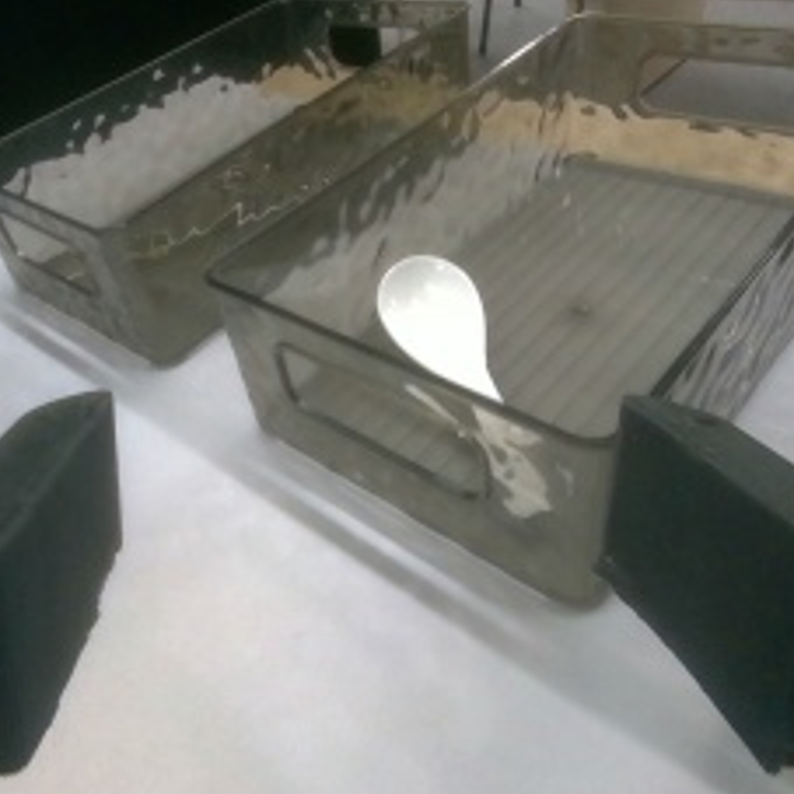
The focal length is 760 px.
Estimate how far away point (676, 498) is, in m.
0.086
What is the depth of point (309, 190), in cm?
37.8
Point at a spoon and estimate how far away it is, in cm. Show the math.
Pixel: (431, 309)
Edge pixels: (397, 338), (483, 323)
Apparent size = √((483 − 397)² + (338 − 323)²) = 87 px
Actual size ≈ 3.6 cm
Distance from the camera = focal length × actual size / apparent size = 760 × 3.6 / 87 = 31.4 cm
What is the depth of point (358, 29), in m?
0.486
